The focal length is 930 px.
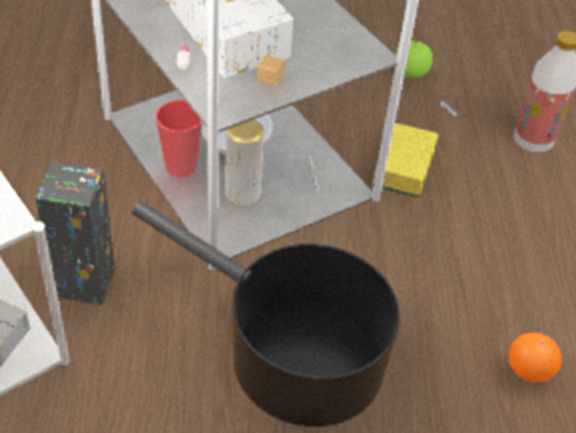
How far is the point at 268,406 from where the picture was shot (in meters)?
1.16

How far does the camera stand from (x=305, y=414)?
3.738 ft

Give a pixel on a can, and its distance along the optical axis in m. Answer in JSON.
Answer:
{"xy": [244, 162], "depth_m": 1.325}

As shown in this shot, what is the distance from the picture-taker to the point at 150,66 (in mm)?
1610

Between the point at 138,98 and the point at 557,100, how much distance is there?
2.139 feet

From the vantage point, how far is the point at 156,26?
1263 millimetres

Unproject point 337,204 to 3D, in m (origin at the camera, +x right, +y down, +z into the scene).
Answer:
(0.072, -0.018, 1.409)

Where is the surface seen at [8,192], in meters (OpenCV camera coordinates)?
(-0.316, -0.027, 1.031)

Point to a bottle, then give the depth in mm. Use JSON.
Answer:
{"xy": [549, 94], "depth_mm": 1434}

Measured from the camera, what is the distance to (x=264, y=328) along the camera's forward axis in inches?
49.26

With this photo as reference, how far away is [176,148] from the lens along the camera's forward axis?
1.37 metres

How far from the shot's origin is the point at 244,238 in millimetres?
1353

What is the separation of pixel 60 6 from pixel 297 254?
2.619 feet

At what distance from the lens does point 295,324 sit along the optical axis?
125.9cm
